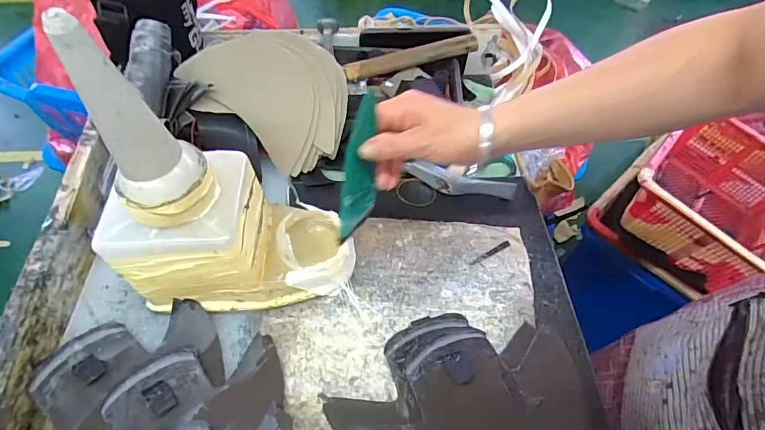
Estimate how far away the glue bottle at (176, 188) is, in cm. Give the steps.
Edge pixels: (42, 26), (354, 261)
Physical size: about 32.0 cm
Apparent size = sqrt((354 - 42)^2 + (261 - 26)^2) = 391 px
Focal length: about 430 px
Depth = focal length * physical size / apparent size = 430 * 32.0 / 391 = 35.2 cm
